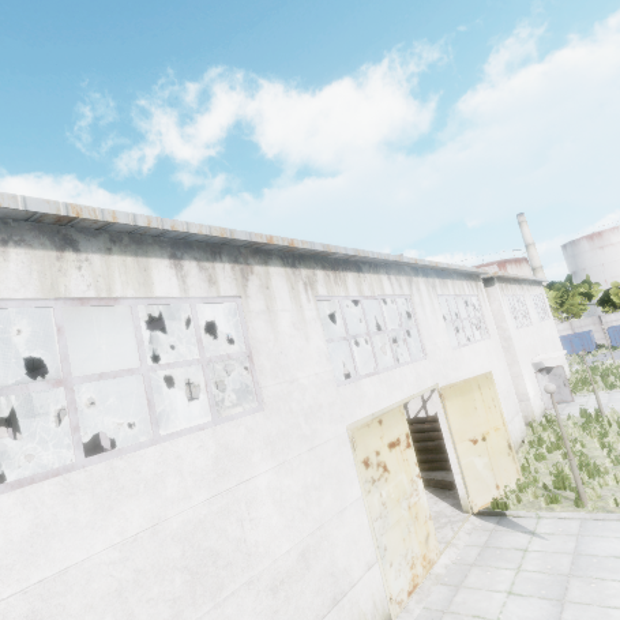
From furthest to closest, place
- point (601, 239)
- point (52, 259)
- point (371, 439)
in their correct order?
point (601, 239)
point (371, 439)
point (52, 259)

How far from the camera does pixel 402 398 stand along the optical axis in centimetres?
1210

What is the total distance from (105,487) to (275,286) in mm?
4910

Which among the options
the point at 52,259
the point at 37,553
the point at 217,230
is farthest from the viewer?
the point at 217,230

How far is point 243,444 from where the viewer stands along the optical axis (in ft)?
23.1

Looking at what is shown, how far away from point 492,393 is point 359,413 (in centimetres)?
737

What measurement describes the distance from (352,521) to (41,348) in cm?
1319

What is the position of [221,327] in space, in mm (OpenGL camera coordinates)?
(-4914, -982, -23394)

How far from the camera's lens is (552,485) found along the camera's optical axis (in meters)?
15.1

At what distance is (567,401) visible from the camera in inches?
1083

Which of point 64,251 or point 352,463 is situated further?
point 352,463

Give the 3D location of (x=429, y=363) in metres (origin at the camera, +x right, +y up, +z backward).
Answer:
(3.73, -1.70, -14.29)

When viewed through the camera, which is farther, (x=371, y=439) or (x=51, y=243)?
(x=371, y=439)

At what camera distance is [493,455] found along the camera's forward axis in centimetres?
1479

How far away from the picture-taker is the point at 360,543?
29.2 ft

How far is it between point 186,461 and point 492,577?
8.19 metres

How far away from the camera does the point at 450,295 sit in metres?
18.0

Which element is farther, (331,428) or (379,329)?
(379,329)

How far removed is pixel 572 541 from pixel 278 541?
27.0 feet

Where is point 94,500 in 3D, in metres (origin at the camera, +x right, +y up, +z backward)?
(-2.56, -2.26, -4.93)

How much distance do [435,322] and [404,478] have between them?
633 cm

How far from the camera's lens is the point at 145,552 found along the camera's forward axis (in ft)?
17.3

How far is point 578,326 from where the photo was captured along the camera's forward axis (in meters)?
58.4
